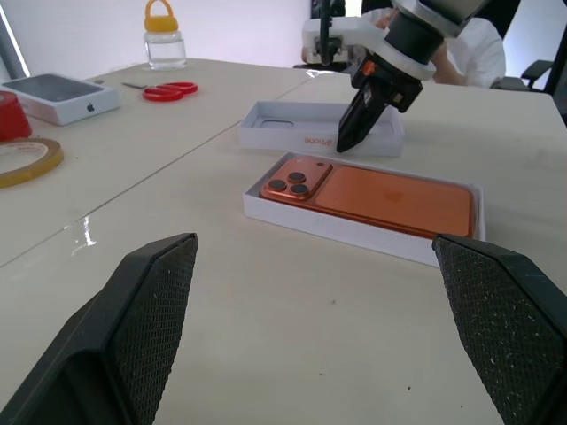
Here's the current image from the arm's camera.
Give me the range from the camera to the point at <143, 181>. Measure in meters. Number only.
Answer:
0.339
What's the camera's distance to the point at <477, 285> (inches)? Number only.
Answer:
3.2
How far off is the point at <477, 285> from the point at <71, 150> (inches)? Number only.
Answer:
17.5
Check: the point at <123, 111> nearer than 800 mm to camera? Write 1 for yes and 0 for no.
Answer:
1
